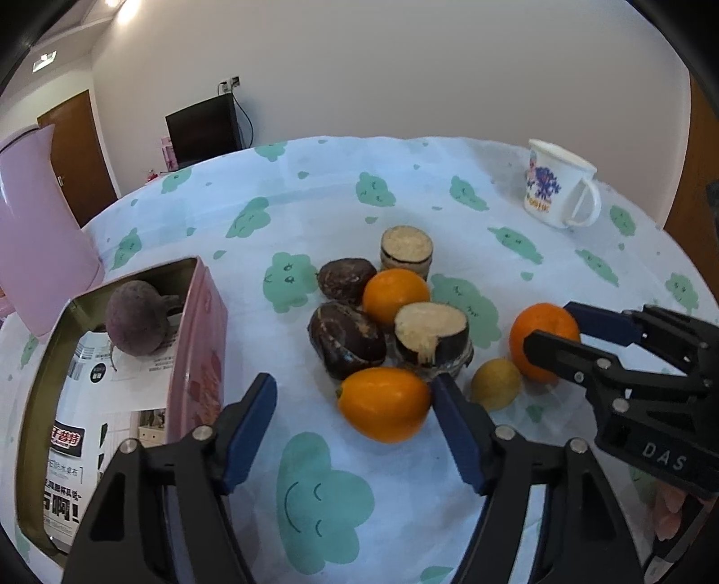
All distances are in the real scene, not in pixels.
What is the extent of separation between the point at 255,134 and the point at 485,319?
1.762m

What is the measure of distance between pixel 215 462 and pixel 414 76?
1372mm

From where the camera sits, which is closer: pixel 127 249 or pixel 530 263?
pixel 530 263

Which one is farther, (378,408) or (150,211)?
(150,211)

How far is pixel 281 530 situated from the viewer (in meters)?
0.090

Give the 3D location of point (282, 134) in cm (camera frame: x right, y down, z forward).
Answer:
(-40.4, -99.8, 132.3)

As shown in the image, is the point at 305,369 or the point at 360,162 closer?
the point at 305,369

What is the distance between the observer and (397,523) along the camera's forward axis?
0.301ft

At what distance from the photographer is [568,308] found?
0.135 meters

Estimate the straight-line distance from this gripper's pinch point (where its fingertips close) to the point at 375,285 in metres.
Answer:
0.055

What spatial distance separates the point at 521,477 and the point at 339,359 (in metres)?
0.093

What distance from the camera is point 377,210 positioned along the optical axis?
0.910ft

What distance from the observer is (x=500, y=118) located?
84.5 centimetres

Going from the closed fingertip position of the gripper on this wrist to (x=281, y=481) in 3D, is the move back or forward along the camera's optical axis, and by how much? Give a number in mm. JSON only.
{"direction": "back", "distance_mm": 23}

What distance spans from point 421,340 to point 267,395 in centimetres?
6.9

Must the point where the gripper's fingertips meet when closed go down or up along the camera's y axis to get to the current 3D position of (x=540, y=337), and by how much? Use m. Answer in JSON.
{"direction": "up", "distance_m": 0.020}

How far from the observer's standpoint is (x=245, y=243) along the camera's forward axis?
247 millimetres

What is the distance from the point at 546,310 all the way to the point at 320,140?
316mm

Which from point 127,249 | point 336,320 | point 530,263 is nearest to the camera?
point 336,320

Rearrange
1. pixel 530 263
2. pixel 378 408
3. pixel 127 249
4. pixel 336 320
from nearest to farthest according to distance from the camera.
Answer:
pixel 378 408 → pixel 336 320 → pixel 530 263 → pixel 127 249

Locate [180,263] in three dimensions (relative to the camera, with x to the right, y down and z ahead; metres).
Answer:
(-0.110, -0.029, 0.150)

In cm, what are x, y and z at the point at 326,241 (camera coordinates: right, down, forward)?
(-2.3, -5.9, 24.1)

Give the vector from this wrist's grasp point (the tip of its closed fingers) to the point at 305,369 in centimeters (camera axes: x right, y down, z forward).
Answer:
(-2.6, 0.0, 2.1)

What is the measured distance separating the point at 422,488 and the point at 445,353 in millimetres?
65

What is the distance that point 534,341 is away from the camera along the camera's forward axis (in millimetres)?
115

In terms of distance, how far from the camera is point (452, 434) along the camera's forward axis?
0.082 metres

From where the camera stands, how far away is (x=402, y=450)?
11.7 centimetres
